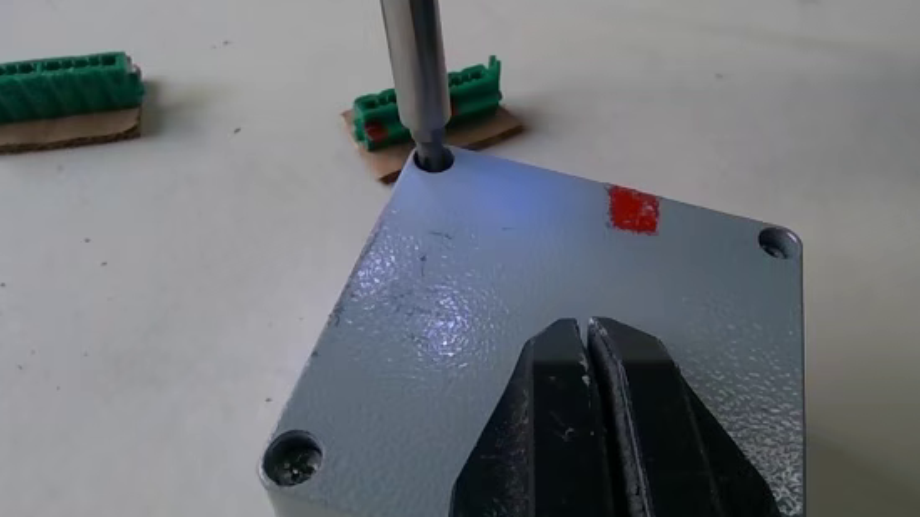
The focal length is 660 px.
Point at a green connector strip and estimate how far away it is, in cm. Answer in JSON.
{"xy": [89, 84], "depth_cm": 18.6}
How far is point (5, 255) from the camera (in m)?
0.168
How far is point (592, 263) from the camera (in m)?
0.118
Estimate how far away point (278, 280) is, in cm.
17.3
